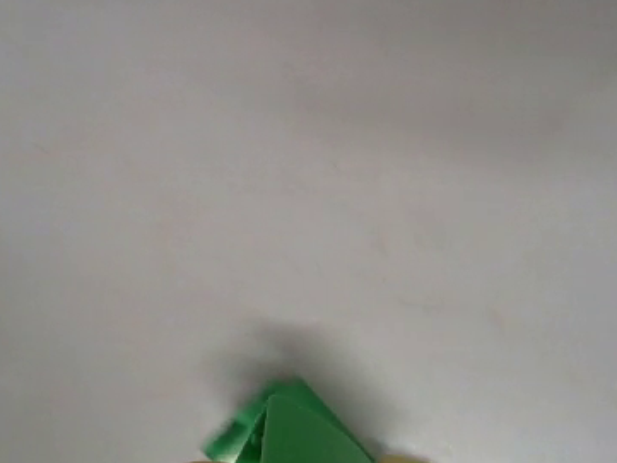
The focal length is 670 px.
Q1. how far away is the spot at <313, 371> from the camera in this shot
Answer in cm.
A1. 21.2

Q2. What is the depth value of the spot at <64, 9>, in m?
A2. 0.219

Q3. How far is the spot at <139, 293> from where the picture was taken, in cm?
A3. 22.5

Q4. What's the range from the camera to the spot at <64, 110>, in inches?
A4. 8.8

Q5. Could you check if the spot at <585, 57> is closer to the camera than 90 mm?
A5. No.

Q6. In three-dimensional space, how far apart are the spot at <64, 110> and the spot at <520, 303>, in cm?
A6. 15.8

